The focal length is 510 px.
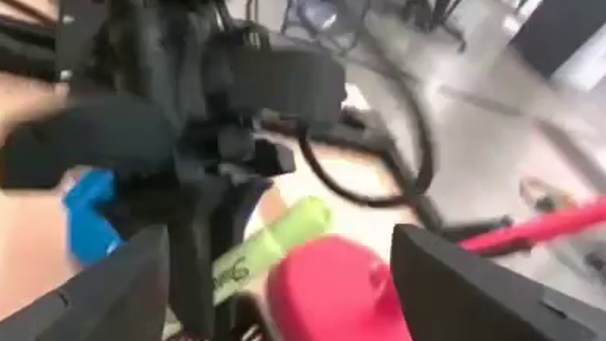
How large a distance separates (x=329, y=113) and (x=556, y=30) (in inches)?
228.05

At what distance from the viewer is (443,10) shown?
492.8 cm

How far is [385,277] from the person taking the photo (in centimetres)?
39.9

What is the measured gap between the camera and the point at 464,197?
2.740m

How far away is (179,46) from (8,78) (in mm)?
303

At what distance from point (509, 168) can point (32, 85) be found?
331.0cm

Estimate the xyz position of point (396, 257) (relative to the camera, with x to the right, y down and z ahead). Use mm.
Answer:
(19, 18, 108)

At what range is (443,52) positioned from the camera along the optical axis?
4.653 metres

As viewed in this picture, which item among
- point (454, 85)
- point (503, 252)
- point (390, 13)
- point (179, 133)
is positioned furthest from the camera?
point (390, 13)

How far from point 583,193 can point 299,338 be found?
3817 millimetres

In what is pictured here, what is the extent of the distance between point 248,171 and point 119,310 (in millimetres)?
200

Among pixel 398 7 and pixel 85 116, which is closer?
pixel 85 116

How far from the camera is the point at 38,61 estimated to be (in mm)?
447

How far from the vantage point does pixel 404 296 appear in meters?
0.103

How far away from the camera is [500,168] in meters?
3.291

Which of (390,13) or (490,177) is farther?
(390,13)

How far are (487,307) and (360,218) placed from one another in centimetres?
49.2

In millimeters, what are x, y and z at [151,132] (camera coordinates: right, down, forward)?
(-56, -14, 181)

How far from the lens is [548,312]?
0.072 metres

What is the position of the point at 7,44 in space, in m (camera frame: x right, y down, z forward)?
(-0.277, -0.118, 0.438)

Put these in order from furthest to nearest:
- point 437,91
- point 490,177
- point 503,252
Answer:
1. point 437,91
2. point 490,177
3. point 503,252

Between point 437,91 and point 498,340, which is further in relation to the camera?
point 437,91

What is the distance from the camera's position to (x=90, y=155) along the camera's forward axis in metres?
0.160
